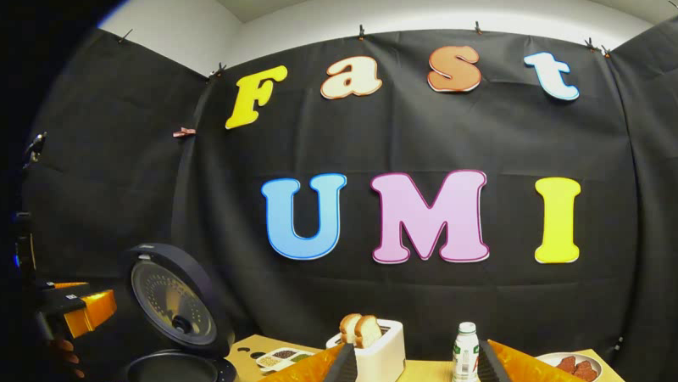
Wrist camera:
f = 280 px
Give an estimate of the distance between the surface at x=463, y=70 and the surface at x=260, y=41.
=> The surface at x=463, y=70 and the surface at x=260, y=41 are 41.1 inches apart.
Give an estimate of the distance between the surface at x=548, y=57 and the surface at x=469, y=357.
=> The surface at x=548, y=57 and the surface at x=469, y=357 are 56.2 inches apart.
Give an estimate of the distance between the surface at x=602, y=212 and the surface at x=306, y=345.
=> The surface at x=602, y=212 and the surface at x=306, y=345 are 47.2 inches apart.
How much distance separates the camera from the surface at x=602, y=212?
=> The distance between the lens and the surface at x=602, y=212 is 23.5 inches.
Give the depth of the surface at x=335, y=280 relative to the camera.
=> The scene depth at the surface at x=335, y=280 is 33.3 inches.
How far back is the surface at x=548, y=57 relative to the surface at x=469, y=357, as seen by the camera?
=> From the viewpoint, the surface at x=548, y=57 is farther than the surface at x=469, y=357 by approximately 16.5 inches.
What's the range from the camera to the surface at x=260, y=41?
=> The z-distance from the camera to the surface at x=260, y=41 is 47.7 inches.
